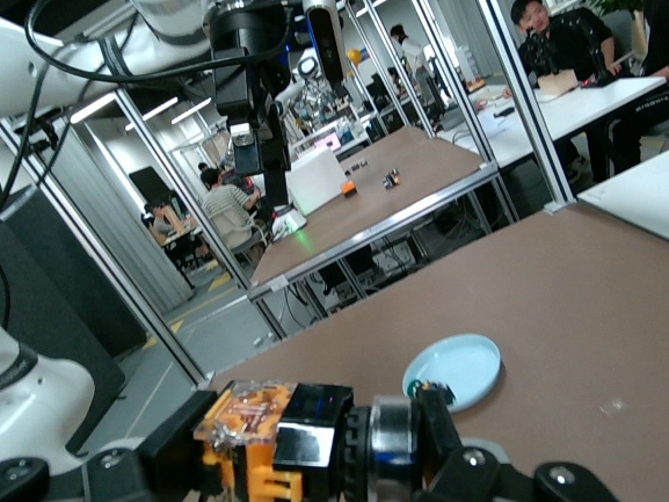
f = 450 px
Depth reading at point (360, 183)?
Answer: 282.3 centimeters
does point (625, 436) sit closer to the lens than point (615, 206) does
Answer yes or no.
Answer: yes
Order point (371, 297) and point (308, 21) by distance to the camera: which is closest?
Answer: point (308, 21)
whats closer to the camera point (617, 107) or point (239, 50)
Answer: point (239, 50)
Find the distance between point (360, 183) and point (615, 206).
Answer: 190.9 centimeters
